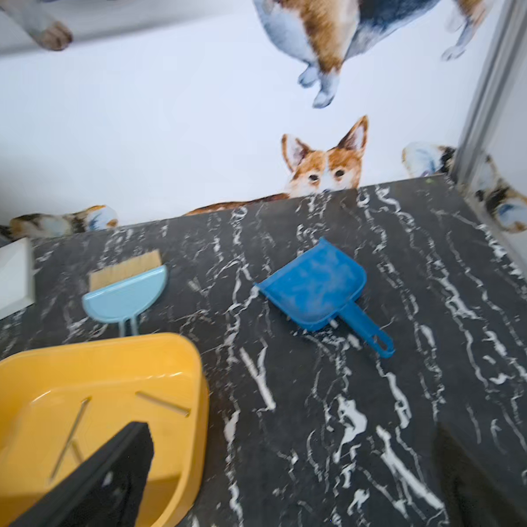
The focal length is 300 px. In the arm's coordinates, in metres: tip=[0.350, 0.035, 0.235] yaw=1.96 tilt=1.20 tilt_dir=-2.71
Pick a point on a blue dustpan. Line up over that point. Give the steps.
Blue dustpan: pixel (316, 286)
Spot straight below the gripper: (322, 509)
Error right in the picture ≈ 0.008 m (measured in the arm's xy plane; from this camera angle, the point appears left of the landing spot)
Error up in the picture ≈ 0.227 m
Picture right, in the arm's axes = (cos(yaw), sin(yaw)) = (cos(1.96), sin(1.96)) = (-0.379, 0.925)
Picture up, in the arm's axes = (-sin(yaw), cos(yaw)) = (-0.925, -0.379)
Move = error right × picture right + error up × picture up = 0.008 × (-0.379, 0.925) + 0.227 × (-0.925, -0.379) = (-0.213, -0.079) m
New position = tip + move = (0.350, 0.035) + (-0.213, -0.079) = (0.137, -0.044) m
Distance to move = √((-0.213)² + (-0.079)²) = 0.227 m
Lined up already (within 0.02 m)? 0.227 ≥ 0.02, so no
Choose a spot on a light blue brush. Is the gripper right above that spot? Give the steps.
Light blue brush: pixel (126, 286)
Spot straight below the gripper: (322, 509)
Error right in the picture ≈ -0.280 m
Error up in the picture ≈ 0.251 m
Picture right, in the arm's axes = (cos(yaw), sin(yaw)) = (cos(1.96), sin(1.96)) = (-0.379, 0.925)
Picture up, in the arm's axes = (-sin(yaw), cos(yaw)) = (-0.925, -0.379)
Move = error right × picture right + error up × picture up = -0.280 × (-0.379, 0.925) + 0.251 × (-0.925, -0.379) = (-0.126, -0.354) m
New position = tip + move = (0.350, 0.035) + (-0.126, -0.354) = (0.224, -0.319) m
Distance to move = √((-0.126)² + (-0.354)²) = 0.376 m
Lined up (within 0.02 m)? 0.376 ≥ 0.02, so no
